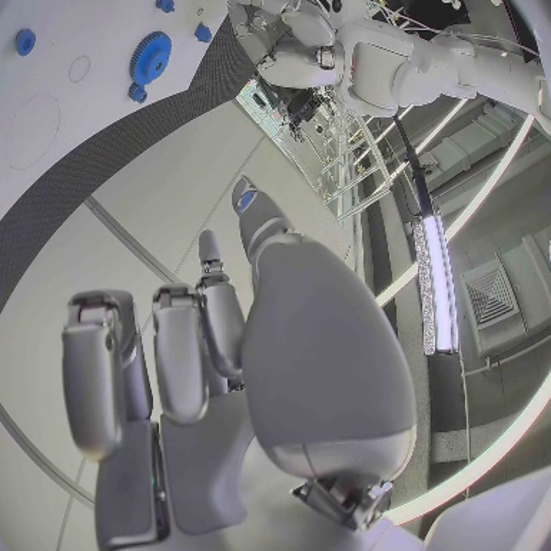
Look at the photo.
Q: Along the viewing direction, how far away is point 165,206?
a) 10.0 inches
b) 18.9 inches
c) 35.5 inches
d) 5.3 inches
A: c) 35.5 inches
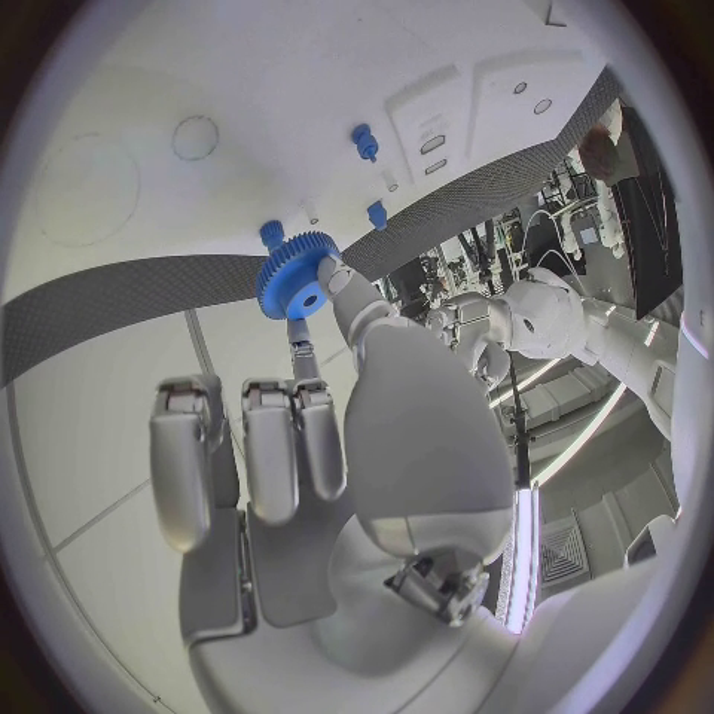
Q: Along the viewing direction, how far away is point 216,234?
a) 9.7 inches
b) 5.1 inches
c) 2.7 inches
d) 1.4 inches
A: b) 5.1 inches
